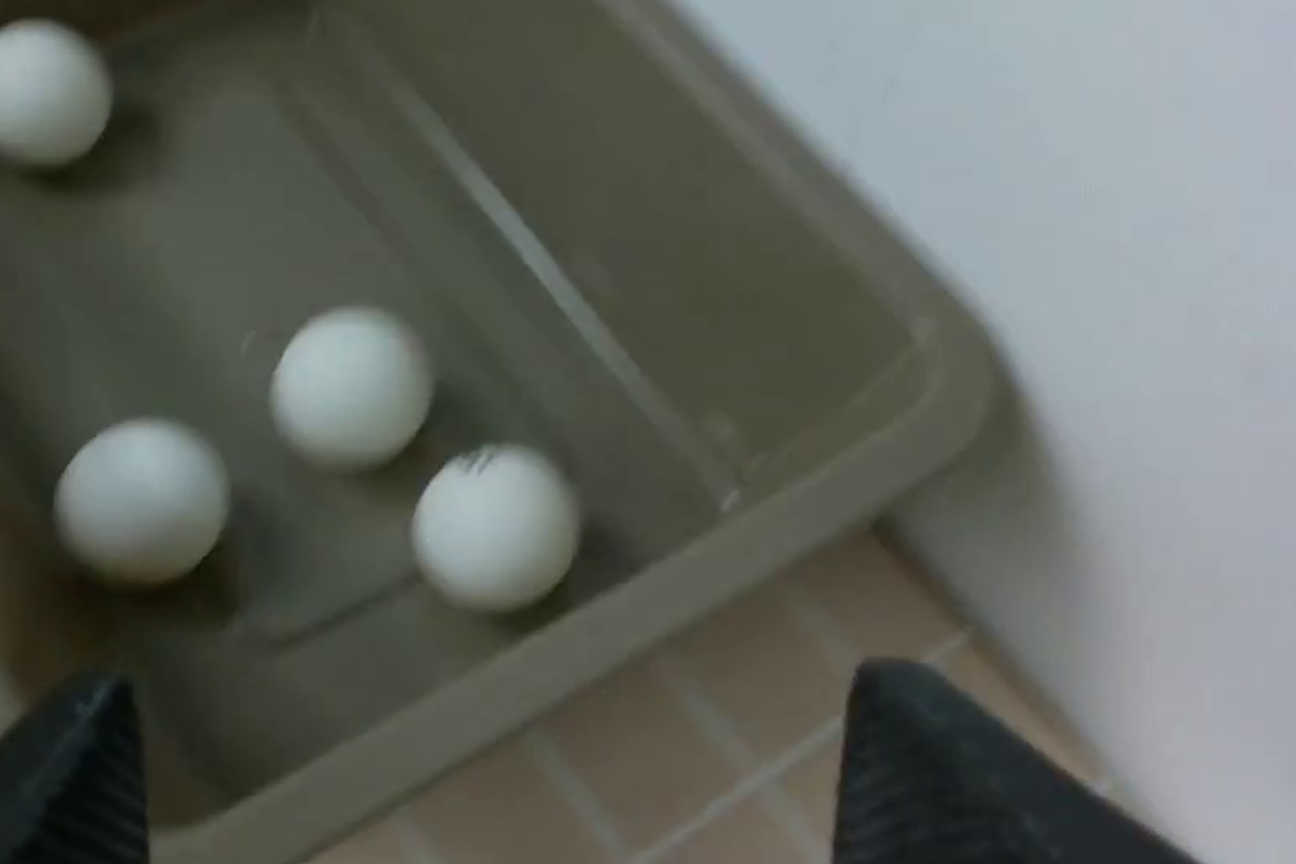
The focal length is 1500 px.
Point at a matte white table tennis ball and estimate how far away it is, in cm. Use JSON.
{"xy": [35, 93], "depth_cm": 42.5}
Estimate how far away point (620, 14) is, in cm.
35.8
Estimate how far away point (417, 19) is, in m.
0.443
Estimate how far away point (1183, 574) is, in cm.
30.5
